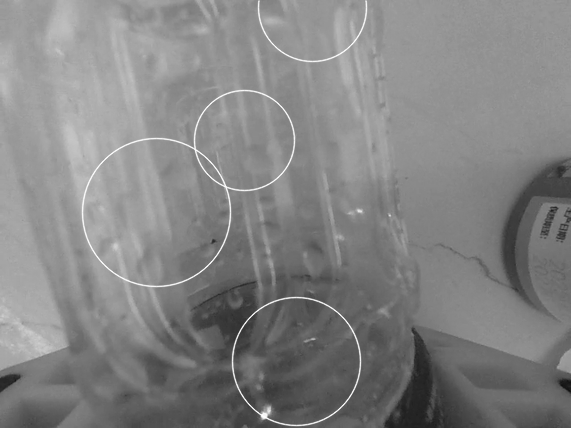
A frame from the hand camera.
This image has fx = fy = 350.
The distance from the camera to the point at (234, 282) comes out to 100 mm.
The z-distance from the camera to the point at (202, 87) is 95 mm.
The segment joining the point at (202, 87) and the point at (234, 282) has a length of 54 mm.
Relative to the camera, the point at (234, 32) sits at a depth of 94 mm.
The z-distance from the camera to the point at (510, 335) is 113 mm.
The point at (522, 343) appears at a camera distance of 113 mm.
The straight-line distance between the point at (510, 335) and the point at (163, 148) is 123 mm.
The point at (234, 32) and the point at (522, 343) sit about 131 mm from each other.
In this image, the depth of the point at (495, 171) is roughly 106 mm.
